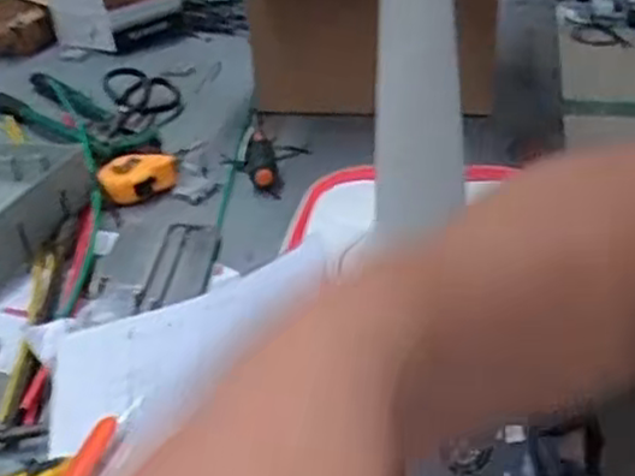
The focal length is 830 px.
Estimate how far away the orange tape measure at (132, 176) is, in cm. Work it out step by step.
Edges: (101, 189), (179, 162)
Real size ~ 8.9 cm
Apparent size = sqrt((179 - 101)**2 + (189 - 162)**2) = 83 px
Depth = focal length * real size / apparent size = 830 * 8.9 / 83 = 89.0 cm
